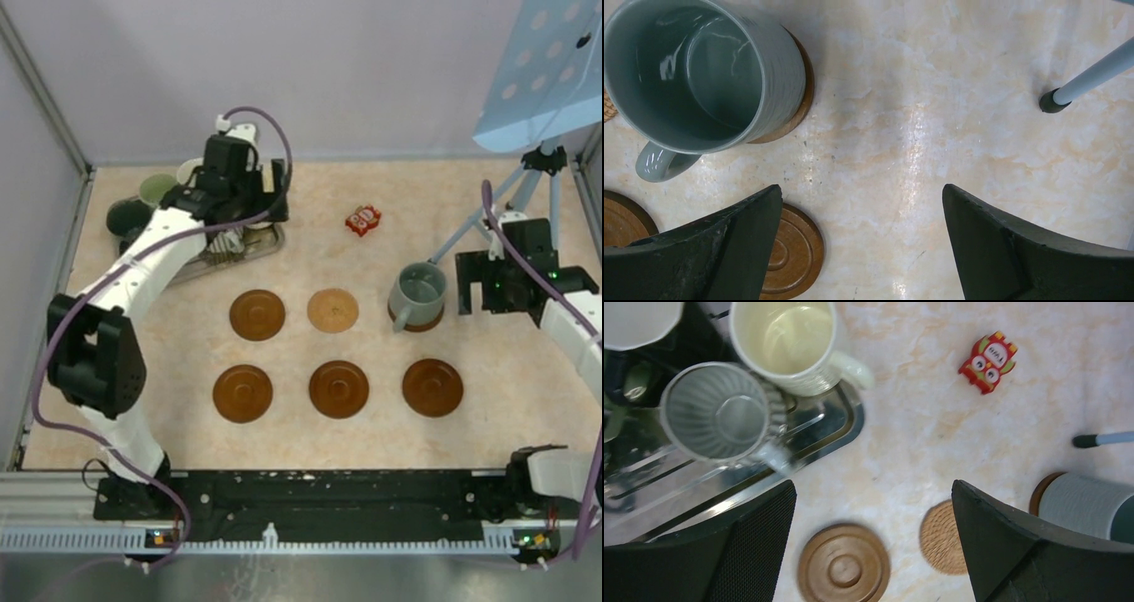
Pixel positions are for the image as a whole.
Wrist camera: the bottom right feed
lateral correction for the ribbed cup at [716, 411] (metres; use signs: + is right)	-0.17
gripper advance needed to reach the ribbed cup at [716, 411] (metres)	0.14
